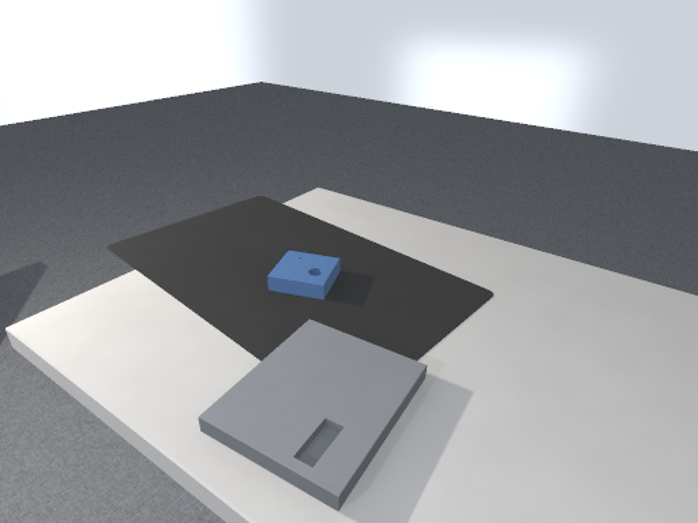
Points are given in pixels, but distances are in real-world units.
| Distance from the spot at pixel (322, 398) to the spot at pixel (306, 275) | 20 cm |
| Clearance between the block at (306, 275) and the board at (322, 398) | 6 cm |
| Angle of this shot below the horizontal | 29 degrees |
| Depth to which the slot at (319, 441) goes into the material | 1 cm |
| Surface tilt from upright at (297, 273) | 89 degrees |
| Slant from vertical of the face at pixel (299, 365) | 90 degrees |
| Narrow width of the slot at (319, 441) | 2 cm |
